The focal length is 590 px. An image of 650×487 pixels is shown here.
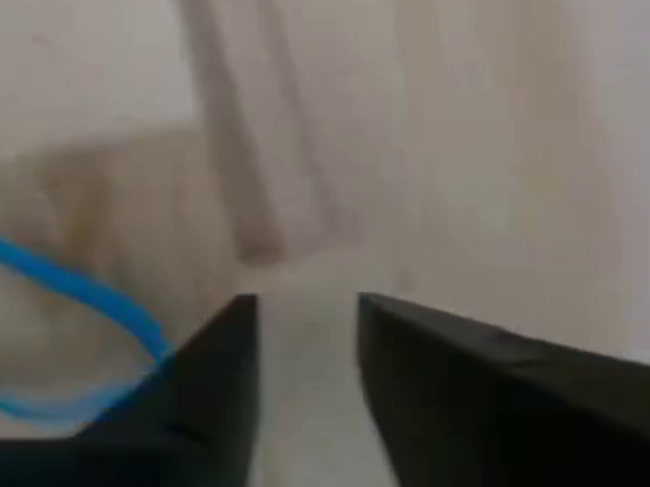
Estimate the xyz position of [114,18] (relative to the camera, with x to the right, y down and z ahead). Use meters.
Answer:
(-0.040, -0.043, 0.106)

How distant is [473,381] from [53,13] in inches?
3.74

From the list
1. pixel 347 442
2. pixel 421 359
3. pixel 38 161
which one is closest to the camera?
pixel 421 359

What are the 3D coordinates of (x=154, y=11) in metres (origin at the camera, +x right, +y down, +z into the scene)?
(-0.033, -0.045, 0.109)

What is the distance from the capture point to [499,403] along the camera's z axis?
0.224 ft

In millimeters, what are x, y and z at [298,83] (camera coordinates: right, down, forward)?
(-6, -33, 121)

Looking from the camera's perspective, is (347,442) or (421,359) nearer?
(421,359)

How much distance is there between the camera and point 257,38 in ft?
0.384

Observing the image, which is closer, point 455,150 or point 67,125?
point 67,125

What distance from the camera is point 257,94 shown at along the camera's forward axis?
11.8 centimetres

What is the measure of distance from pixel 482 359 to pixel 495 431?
0.047 feet

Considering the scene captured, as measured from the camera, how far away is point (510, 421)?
0.213 ft

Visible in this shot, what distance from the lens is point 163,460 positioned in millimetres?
35

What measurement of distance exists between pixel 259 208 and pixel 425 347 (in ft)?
0.165

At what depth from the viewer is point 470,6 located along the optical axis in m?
0.135

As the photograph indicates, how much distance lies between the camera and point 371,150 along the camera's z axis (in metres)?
0.128

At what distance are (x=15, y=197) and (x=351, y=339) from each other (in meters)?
0.074

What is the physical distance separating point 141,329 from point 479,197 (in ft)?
0.263

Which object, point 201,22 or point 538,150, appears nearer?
point 201,22

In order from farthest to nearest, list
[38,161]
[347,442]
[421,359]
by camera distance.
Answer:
1. [347,442]
2. [38,161]
3. [421,359]

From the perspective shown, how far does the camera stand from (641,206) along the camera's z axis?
156mm

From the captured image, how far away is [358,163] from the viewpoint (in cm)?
12.7

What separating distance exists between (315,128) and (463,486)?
3.00 inches
